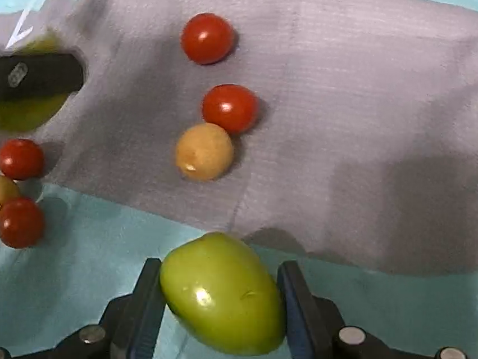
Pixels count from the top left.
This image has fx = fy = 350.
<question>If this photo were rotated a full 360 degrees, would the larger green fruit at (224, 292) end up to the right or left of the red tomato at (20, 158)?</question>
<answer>right</answer>
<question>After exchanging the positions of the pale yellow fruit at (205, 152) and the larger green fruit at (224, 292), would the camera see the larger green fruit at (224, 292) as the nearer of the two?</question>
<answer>no</answer>
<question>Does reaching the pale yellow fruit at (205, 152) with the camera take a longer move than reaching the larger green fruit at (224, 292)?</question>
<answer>yes</answer>
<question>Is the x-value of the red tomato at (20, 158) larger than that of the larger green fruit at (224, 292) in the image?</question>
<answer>no</answer>
